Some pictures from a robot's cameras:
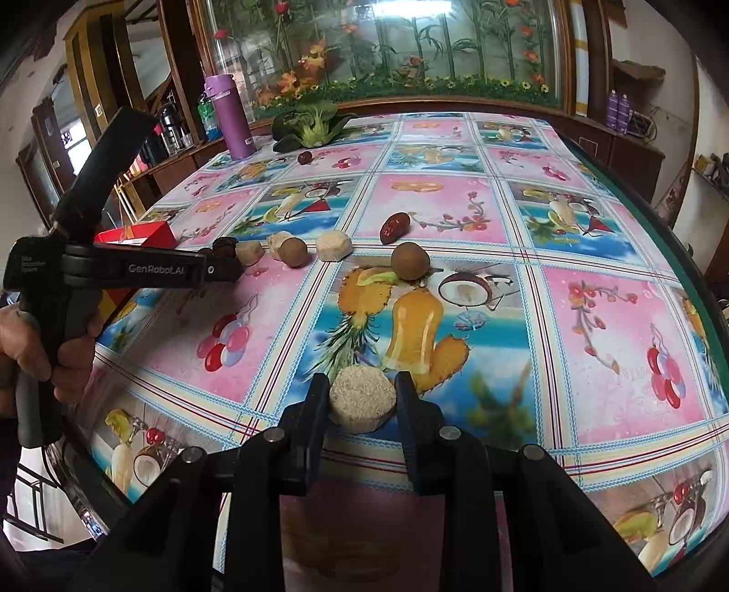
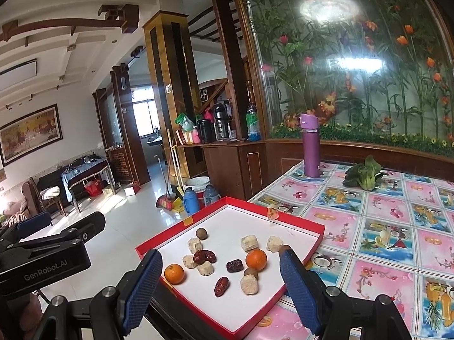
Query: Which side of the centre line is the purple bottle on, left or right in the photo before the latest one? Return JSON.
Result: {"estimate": "left"}
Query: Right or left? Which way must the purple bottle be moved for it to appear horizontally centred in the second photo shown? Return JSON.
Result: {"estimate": "left"}
